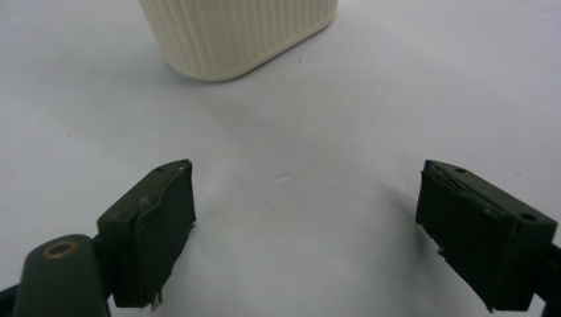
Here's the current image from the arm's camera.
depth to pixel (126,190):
11 centimeters
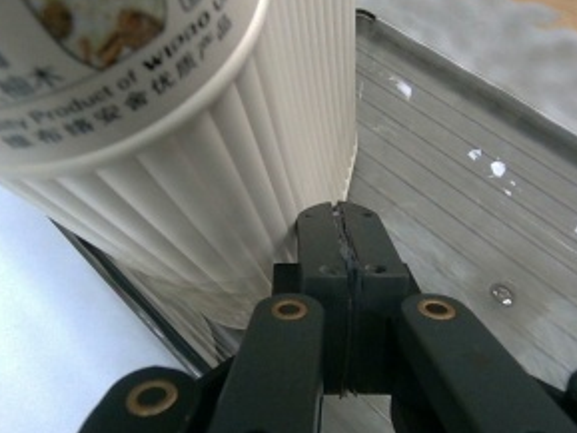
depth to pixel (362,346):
8 centimeters
